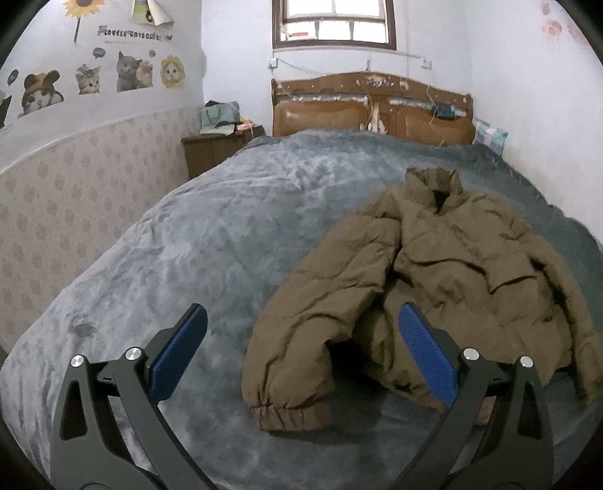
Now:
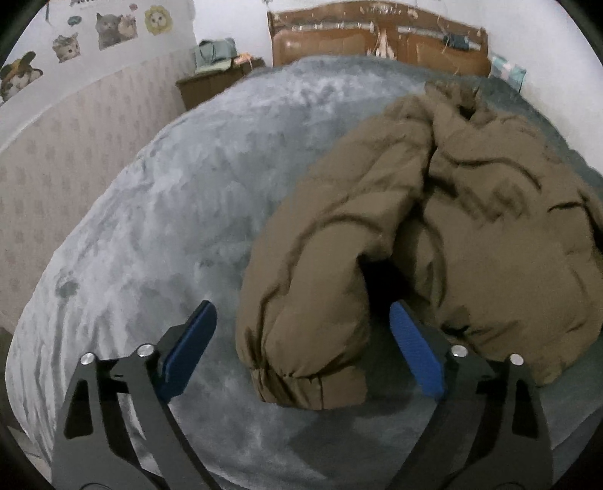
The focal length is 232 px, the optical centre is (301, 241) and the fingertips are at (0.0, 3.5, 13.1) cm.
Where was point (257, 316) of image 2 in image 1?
[263, 373]
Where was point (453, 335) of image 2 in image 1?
[402, 390]
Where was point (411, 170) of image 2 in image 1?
[377, 269]
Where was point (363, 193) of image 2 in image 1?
[338, 290]
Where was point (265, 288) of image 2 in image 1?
[269, 357]
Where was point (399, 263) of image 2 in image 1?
[359, 340]
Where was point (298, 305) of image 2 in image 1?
[289, 366]
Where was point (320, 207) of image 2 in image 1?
[307, 300]
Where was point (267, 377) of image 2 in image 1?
[267, 411]
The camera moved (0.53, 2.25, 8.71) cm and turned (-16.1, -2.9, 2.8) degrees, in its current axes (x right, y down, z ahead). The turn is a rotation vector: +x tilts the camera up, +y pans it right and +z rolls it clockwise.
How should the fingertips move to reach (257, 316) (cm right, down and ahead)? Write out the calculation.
Same point in image 1: (263, 373)
Lens distortion: too large to triangulate
Depth: about 14.9 cm
Right of the camera: about -2.9 cm
Down from the camera: about 5.1 cm
From the fingertips = (right, down, depth) - fingertips = (-2.9, 5.1, 14.9) - (0.0, 3.5, 13.1) = (-2.9, 1.6, 1.8) cm
Would closing now pinch that exact spot? no
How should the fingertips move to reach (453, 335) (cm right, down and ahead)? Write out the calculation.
Same point in image 1: (402, 390)
Lens distortion: too large to triangulate
Depth: about 14.8 cm
Right of the camera: about 12.5 cm
Down from the camera: about 7.7 cm
From the fingertips = (right, down, depth) - fingertips = (12.5, 7.7, 14.8) - (0.0, 3.5, 13.1) = (12.5, 4.2, 1.7) cm
Would closing now pinch that exact spot? no
